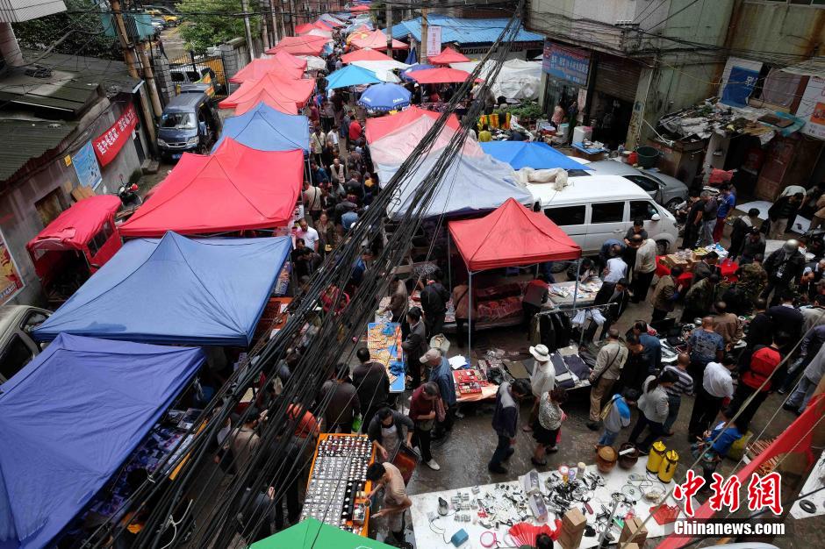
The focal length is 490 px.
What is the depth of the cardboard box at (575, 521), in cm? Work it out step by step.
Edge pixels: (574, 507), (574, 531)
Actual span ≈ 26.7 cm
Span in the image = 531 - 507 = 24 px
Distance = focal length * actual span / span in the image = 490 * 26.7 / 24 = 545.1 cm
